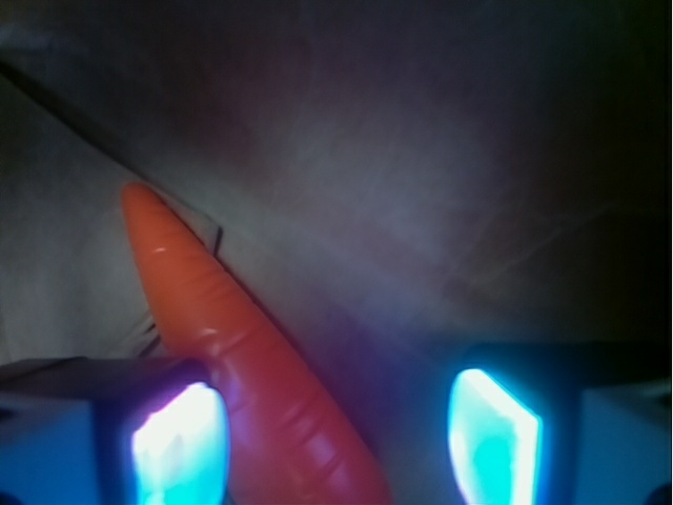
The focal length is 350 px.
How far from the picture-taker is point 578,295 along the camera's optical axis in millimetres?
79

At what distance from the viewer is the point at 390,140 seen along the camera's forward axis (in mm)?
83

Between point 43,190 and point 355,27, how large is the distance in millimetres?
91

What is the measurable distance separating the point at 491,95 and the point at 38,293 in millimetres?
124

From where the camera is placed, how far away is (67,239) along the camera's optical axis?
0.09 meters

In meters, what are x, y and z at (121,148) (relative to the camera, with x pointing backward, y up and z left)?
(-0.087, 0.028, 0.051)

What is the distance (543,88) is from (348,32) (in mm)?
48

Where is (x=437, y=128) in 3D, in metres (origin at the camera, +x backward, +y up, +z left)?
(-0.082, 0.031, -0.028)

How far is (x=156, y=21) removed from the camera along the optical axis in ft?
0.27

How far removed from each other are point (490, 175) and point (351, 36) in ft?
0.15

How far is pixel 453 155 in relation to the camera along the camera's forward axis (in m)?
0.08

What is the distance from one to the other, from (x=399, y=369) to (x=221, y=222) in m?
0.06

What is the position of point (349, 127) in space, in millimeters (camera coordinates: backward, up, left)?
(-83, 31, -7)

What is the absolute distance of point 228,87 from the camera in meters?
0.08

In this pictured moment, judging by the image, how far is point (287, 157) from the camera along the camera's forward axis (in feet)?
0.28

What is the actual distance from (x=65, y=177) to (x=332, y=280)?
0.07 meters

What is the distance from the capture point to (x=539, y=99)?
0.08 meters

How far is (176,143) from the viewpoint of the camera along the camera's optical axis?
86mm
